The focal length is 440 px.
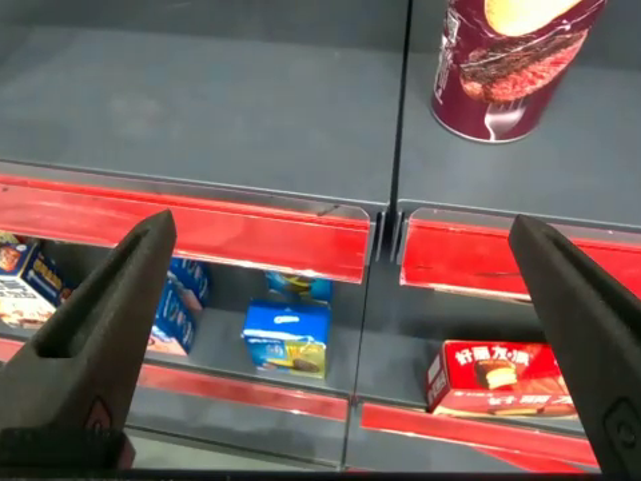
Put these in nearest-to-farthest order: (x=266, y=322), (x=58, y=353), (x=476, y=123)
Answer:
1. (x=58, y=353)
2. (x=476, y=123)
3. (x=266, y=322)

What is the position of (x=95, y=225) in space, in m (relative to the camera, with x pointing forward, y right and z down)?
(0.272, -0.142, -0.010)

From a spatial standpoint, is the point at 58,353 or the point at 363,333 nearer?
the point at 58,353

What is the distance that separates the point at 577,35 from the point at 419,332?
0.499 m

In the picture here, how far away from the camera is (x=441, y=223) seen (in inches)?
9.30

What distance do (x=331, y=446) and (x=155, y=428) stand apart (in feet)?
1.187

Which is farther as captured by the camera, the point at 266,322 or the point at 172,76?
the point at 266,322

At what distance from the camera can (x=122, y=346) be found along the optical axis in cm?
8.8

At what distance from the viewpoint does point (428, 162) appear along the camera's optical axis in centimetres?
25.8

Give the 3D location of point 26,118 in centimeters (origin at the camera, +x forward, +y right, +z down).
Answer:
(28.8, -19.8, -8.2)

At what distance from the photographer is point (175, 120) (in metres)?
0.283

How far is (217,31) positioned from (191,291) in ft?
1.269

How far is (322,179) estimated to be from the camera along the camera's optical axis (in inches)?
9.96

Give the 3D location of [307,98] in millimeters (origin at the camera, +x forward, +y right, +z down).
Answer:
(292, -9, -95)

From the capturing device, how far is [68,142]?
0.276 m

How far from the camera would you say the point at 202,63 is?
31.6 cm

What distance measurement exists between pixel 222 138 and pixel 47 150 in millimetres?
111

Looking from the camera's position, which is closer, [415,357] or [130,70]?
[130,70]

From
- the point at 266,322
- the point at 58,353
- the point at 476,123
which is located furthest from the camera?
the point at 266,322

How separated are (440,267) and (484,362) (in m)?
0.312

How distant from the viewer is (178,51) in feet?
1.066

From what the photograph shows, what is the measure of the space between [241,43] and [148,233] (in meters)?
0.266

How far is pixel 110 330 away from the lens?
8.3 cm
